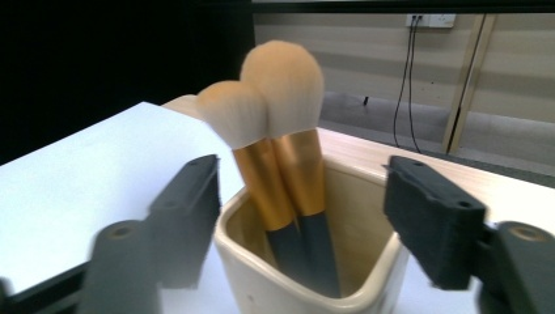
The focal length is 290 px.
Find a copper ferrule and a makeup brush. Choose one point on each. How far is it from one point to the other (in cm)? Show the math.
Copper ferrule: pixel (297, 152), depth ~ 15.1 cm
Makeup brush: pixel (232, 106), depth ~ 13.2 cm
Difference across the image ~ 3.8 cm
Depth difference = 15.1 - 13.2 = 1.9 cm
Straight-line distance = sqrt(difference across the image**2 + depth difference**2) = sqrt(3.8**2 + 1.9**2) = 4.2 cm
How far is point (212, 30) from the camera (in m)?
1.313
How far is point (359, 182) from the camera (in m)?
0.161
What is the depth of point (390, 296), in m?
0.131
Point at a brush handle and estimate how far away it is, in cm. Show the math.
Pixel: (313, 224)
Edges: (308, 259), (333, 254)
Size in the image = sqrt((333 - 308)**2 + (259 - 254)**2) = 25 px
Real size ~ 1.4 cm
Distance from the camera = focal length * real size / size in the image = 290 * 1.4 / 25 = 16.2 cm
